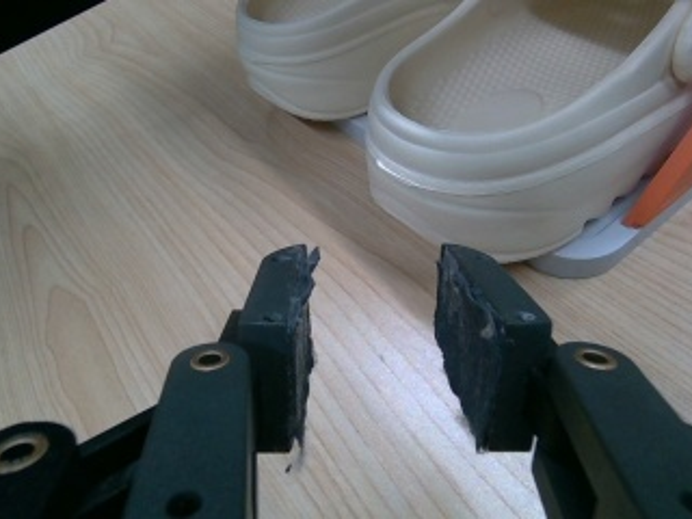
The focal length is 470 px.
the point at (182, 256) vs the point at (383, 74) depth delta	6 cm.
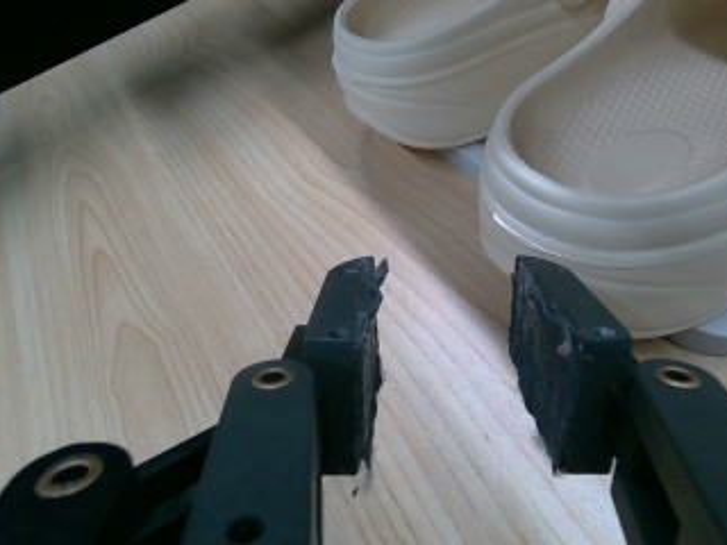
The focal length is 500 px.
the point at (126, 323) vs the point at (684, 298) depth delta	10 cm.
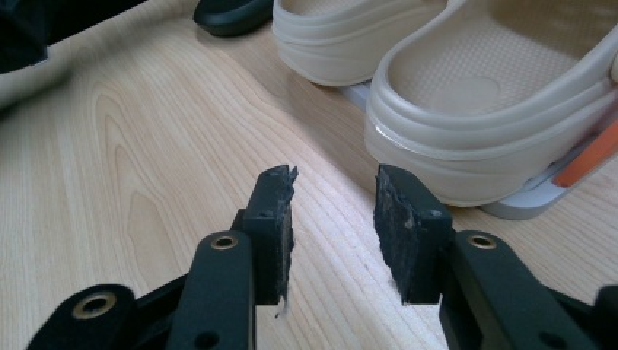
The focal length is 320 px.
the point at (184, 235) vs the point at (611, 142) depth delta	6 cm.
